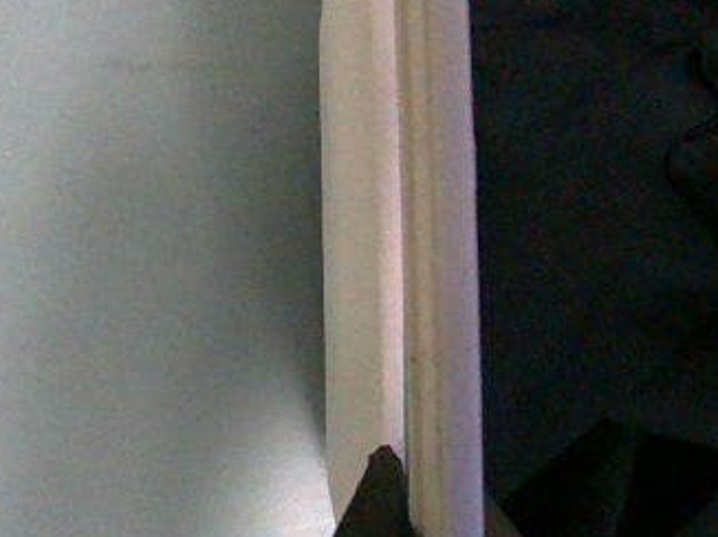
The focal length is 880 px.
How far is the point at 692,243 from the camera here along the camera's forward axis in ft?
0.784

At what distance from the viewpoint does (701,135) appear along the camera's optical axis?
0.792 ft

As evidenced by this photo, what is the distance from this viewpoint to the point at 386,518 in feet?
0.274

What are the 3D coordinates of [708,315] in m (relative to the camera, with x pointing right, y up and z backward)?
(0.093, -0.013, -0.239)

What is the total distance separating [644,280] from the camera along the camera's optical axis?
0.236 meters

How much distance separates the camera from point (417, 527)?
0.250ft

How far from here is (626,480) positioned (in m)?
0.231

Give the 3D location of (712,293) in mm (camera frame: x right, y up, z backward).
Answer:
(94, -7, -238)

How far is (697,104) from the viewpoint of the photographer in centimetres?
24.5

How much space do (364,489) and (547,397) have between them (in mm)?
150

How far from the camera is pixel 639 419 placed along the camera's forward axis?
233mm
